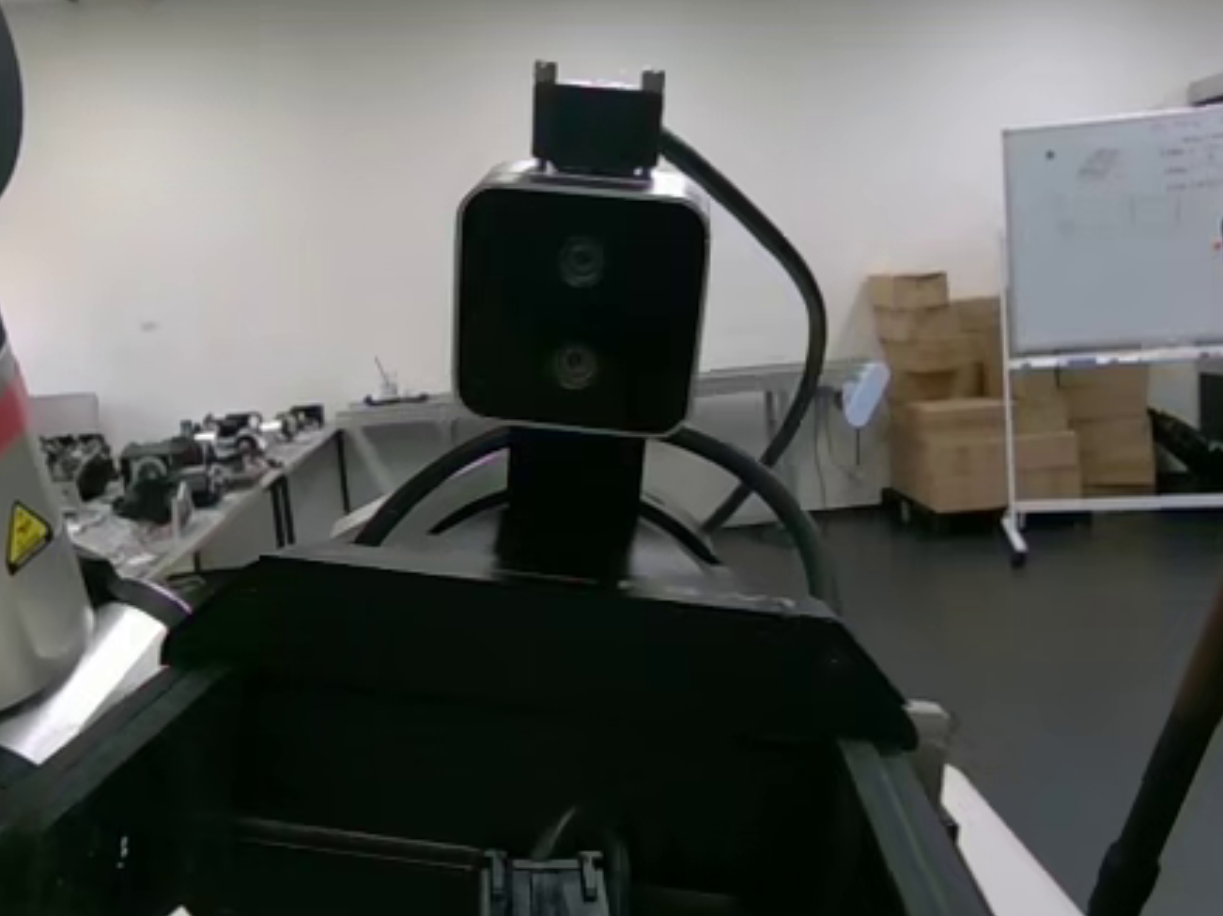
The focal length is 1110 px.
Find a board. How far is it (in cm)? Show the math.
Location: (1122, 235)
Endpoints: (1126, 118), (1134, 349)
Size in the image = √((1134 - 1126)² + (349 - 118)²) = 231 px
Actual size ≈ 83.9 cm
Depth = focal length × actual size / size in the image = 1110 × 83.9 / 231 = 403.2 cm
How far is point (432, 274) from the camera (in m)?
4.930
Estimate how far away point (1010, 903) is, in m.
0.854
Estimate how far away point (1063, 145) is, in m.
4.033
